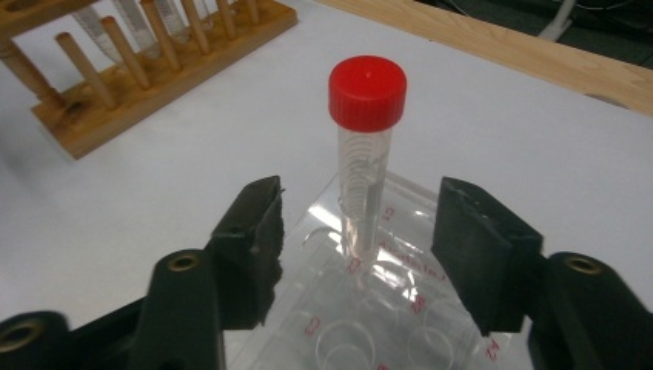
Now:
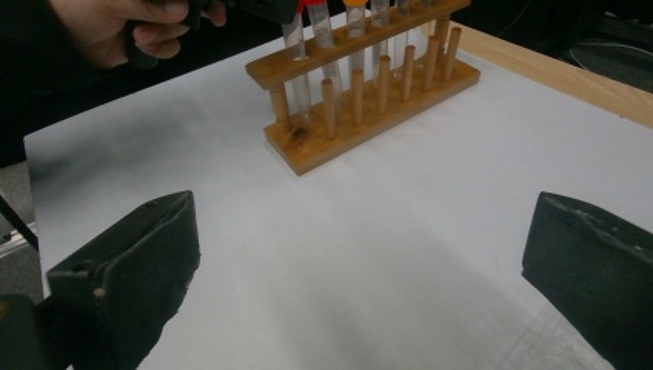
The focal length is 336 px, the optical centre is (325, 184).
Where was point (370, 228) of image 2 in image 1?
[155, 205]
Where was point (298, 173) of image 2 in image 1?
[75, 155]
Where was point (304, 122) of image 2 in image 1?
[84, 94]
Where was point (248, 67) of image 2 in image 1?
out of view
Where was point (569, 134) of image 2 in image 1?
hidden
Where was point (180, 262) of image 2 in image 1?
on the gripper
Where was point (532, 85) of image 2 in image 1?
[351, 20]
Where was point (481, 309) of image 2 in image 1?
hidden
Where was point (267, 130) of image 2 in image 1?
[34, 110]
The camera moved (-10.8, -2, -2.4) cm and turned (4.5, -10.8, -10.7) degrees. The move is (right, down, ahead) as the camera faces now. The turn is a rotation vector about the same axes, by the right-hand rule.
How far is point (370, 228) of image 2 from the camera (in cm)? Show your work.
Match in image 1: (155, 205)
Lens distortion: small
Corrected for the turn = (155, 205) rotated by (-4.5, 10.8, 10.7) degrees = (224, 205)
Shift in x = 224 - 370 = -146 px
Pixels from centre = 224 - 325 = -101 px
Depth = (focal length · move right - pixels from centre · move ahead) / shift = (336 · (-10.8) - (-101) · (-2.4)) / (-146) = (-3628.8 - 242.4) / (-146) = -3871.2 / (-146) = 26.5 cm
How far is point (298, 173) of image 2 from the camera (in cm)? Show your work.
Match in image 1: (75, 155)
Lens distortion: small
Corrected for the turn = (75, 155) rotated by (-4.5, 10.8, 10.7) degrees = (169, 148)
Shift in x = 169 - 298 = -129 px
Pixels from centre = 169 - 325 = -156 px
Depth = (focal length · move right - pixels from centre · move ahead) / shift = (336 · (-10.8) - (-156) · (-2.4)) / (-129) = (-3628.8 - 374.4) / (-129) = -4003.2 / (-129) = 31.0 cm
